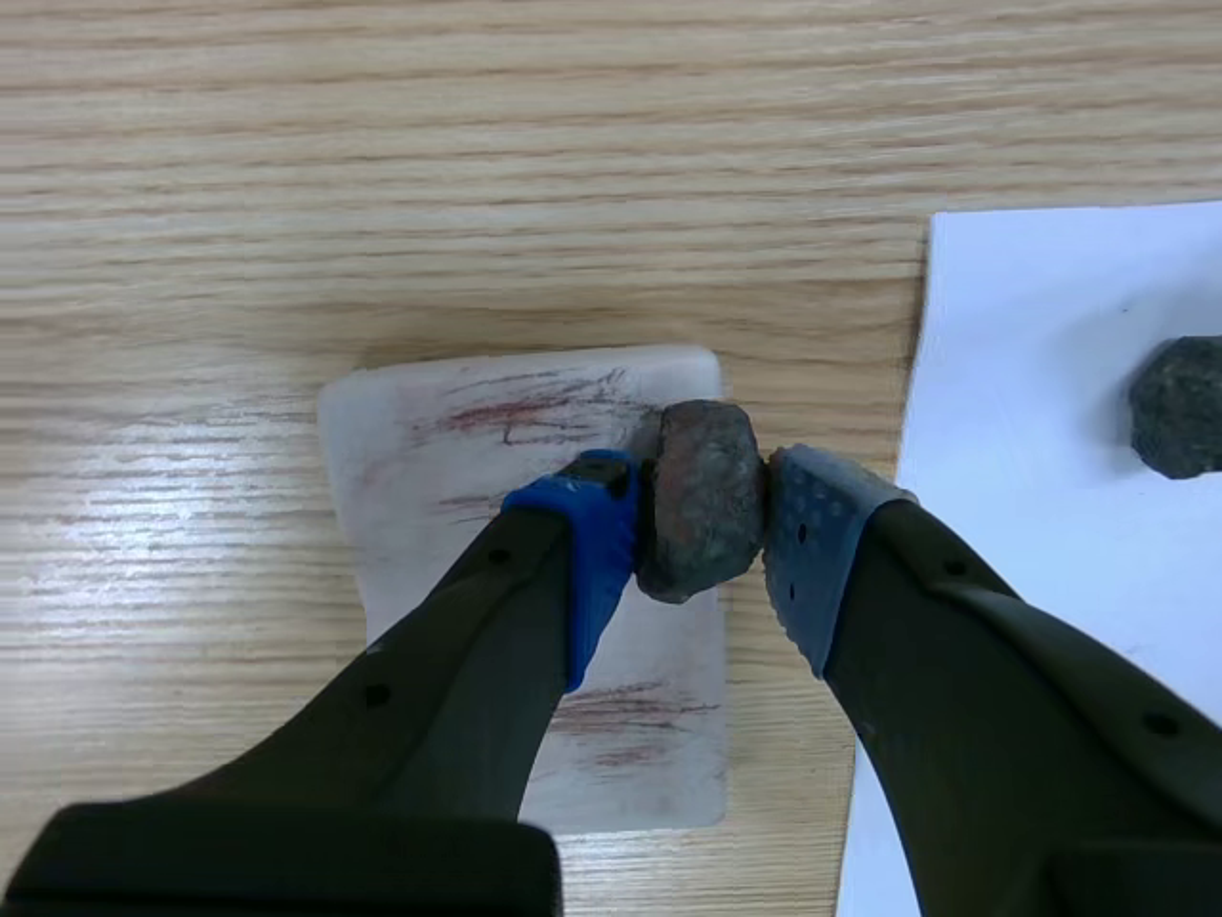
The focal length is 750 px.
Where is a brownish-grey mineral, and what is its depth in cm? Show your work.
Location: (1177, 390)
Edge pixels: (1175, 341), (1175, 478)
Size in pixels = 478 − 341 = 137 px
Physical size ≈ 2.2 cm
Depth = focal length × physical size ÷ size in pixels = 750 × 2.2 ÷ 137 = 12.0 cm
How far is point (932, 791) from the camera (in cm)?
9.1
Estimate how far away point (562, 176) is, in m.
0.109
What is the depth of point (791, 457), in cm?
12.6
